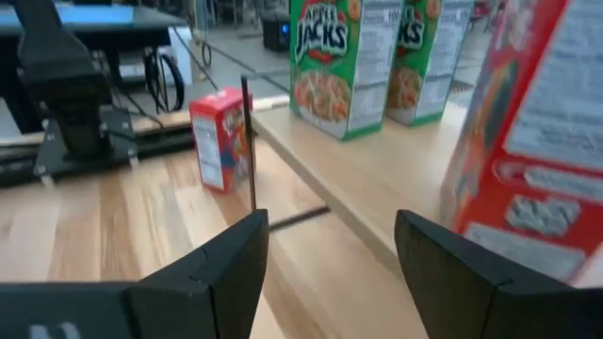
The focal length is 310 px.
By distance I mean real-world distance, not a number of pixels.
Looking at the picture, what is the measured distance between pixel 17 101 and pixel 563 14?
96.2 cm

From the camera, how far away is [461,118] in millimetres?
275

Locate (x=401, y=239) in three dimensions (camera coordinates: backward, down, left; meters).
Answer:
(-0.099, 0.022, -0.031)

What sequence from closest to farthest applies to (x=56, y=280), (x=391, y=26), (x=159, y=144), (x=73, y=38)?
(x=391, y=26) → (x=56, y=280) → (x=73, y=38) → (x=159, y=144)

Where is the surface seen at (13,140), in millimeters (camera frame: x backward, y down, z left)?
(-513, -53, 496)

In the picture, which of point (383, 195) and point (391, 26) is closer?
point (383, 195)

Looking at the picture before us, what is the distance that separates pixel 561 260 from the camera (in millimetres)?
108

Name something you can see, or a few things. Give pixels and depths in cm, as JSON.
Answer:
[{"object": "shelf", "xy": [377, 179], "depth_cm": 18.8}]

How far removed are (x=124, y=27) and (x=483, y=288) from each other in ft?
2.957

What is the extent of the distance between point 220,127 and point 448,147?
0.824ft

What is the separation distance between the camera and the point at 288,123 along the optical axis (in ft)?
0.834

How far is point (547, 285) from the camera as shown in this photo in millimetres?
57

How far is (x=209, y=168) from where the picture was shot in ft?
1.318

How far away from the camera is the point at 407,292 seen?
0.964ft

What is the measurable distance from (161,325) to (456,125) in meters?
0.271

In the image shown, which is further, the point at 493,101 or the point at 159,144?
the point at 159,144

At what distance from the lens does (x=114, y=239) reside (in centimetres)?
33.9

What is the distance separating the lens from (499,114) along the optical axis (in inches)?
3.88
